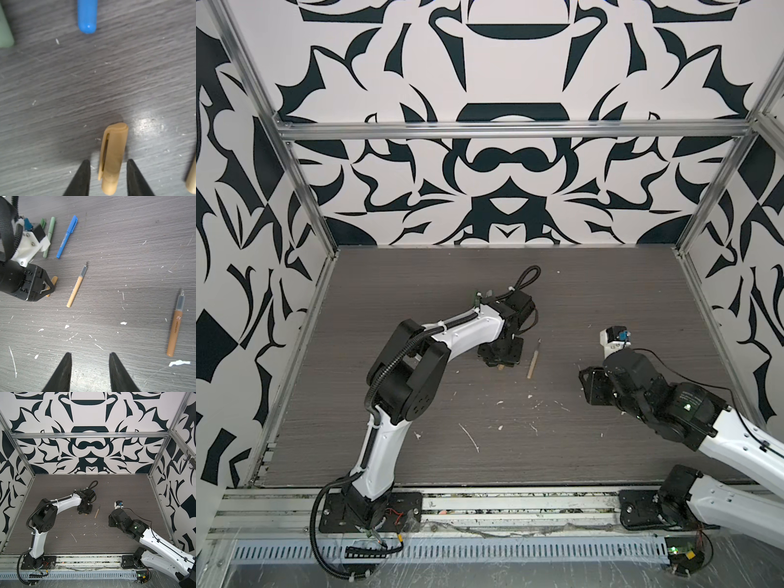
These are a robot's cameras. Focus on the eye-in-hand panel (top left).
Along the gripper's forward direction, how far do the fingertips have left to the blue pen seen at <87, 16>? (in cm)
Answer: About 1.3 centimeters
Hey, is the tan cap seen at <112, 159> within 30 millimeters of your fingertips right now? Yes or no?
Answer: Yes
